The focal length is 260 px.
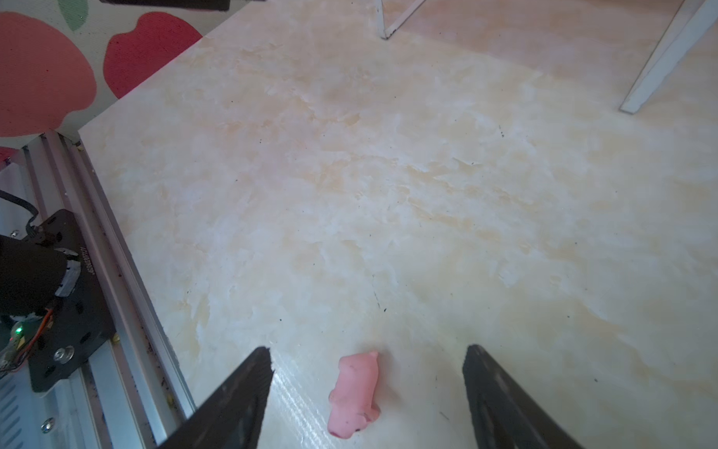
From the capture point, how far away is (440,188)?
242mm

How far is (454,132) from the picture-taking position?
0.858 ft

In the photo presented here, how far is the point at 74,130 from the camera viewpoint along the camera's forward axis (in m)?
0.463

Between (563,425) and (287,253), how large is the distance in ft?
0.760

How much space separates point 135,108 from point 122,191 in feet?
0.525

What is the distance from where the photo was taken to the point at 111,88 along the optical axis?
1.525 ft

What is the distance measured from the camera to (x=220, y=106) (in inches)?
14.43

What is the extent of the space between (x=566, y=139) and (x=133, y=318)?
0.442 metres

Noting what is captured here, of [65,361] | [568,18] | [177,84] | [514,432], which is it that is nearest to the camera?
[514,432]

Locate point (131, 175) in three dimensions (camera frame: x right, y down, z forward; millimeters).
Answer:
(-298, -61, 349)

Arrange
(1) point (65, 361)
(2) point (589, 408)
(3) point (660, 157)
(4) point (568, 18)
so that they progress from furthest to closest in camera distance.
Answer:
1. (4) point (568, 18)
2. (1) point (65, 361)
3. (3) point (660, 157)
4. (2) point (589, 408)

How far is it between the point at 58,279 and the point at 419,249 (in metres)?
0.354

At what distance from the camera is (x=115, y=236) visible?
315 mm

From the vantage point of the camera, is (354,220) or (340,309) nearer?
(340,309)

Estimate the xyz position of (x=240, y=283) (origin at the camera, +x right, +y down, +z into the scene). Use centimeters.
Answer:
(-11.1, 5.1, 25.2)

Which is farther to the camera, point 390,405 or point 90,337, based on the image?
point 90,337

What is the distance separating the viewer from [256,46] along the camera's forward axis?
1.343ft

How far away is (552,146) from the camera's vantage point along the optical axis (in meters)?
0.231

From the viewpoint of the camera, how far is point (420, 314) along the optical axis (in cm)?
20.4

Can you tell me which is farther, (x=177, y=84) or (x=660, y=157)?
(x=177, y=84)

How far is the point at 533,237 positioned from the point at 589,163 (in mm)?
85

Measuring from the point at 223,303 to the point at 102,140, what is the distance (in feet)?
1.159

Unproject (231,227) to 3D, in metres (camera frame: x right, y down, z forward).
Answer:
(-0.134, 0.002, 0.280)
